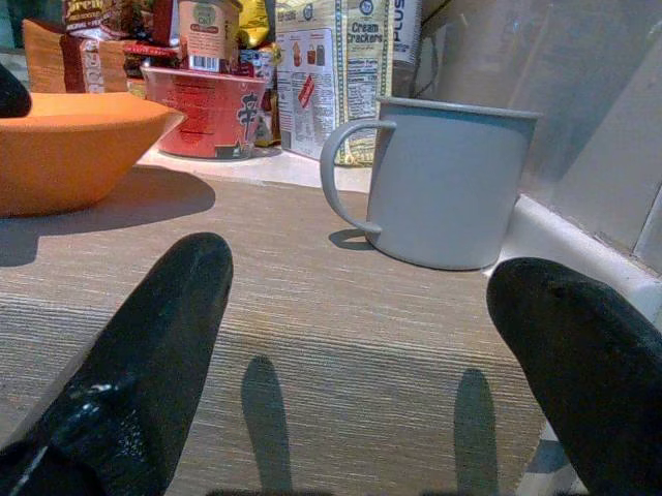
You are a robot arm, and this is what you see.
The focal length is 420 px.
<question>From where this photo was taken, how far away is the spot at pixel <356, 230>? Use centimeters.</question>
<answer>about 25.9 cm</answer>
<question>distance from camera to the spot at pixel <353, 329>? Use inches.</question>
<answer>about 6.1 in</answer>
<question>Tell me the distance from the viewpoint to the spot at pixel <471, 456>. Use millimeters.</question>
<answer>about 163 mm</answer>
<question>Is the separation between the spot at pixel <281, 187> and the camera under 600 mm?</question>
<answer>yes</answer>
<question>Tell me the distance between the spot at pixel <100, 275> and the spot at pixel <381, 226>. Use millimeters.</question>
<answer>about 134 mm</answer>
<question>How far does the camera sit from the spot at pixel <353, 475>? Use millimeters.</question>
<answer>about 173 mm</answer>
